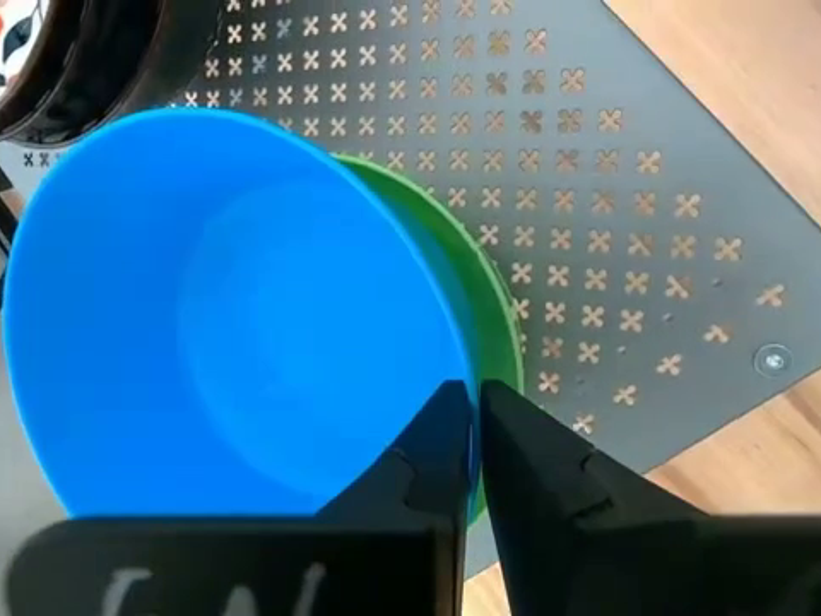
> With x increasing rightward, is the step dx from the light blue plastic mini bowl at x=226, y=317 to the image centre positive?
Yes.
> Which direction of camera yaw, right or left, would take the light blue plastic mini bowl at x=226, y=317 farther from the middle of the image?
Right.
